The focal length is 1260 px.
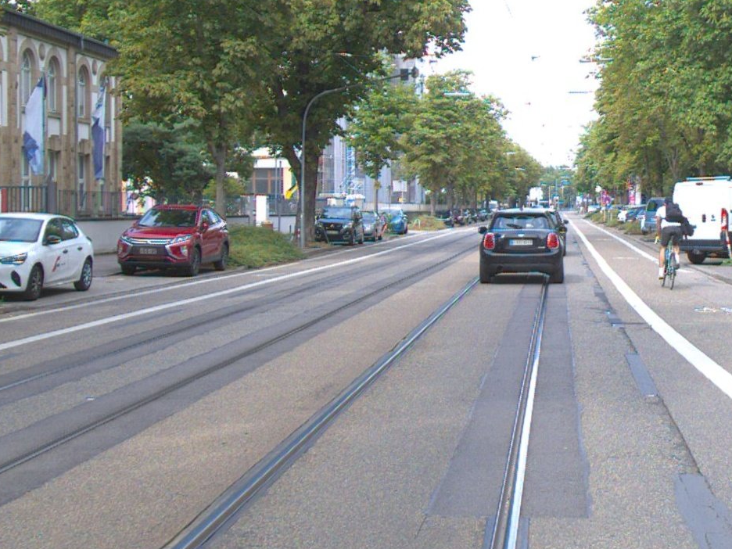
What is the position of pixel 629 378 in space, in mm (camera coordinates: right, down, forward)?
(2360, 894, 11212)

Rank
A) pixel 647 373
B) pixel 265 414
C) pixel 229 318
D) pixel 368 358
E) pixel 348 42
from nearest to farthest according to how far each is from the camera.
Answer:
pixel 265 414
pixel 647 373
pixel 368 358
pixel 229 318
pixel 348 42

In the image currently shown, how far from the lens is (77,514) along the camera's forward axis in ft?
21.9

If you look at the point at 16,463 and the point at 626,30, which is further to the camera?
the point at 626,30

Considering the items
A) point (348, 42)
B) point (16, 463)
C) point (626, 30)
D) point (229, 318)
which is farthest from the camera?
point (626, 30)

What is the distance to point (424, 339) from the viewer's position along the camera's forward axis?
14.8 meters

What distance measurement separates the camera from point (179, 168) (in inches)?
2490

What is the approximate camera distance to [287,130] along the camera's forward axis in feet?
159

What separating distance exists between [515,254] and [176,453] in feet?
54.4

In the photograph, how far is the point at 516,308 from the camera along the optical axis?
18919 millimetres

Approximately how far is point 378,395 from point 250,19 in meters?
26.8

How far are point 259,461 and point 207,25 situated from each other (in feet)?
92.0

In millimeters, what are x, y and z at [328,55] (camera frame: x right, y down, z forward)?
(-1424, -7877, 47965)

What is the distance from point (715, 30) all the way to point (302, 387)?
34.9 metres

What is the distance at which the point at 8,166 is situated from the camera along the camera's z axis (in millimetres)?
47008

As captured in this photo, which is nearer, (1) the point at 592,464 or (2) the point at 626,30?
(1) the point at 592,464

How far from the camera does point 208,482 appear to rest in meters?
7.34

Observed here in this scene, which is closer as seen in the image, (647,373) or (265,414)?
(265,414)

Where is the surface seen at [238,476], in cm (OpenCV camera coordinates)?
(-72, 111, 756)

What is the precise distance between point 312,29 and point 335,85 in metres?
4.98

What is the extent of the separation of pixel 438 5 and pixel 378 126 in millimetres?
23708

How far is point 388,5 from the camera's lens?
4614cm

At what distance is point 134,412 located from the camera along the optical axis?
1022 cm
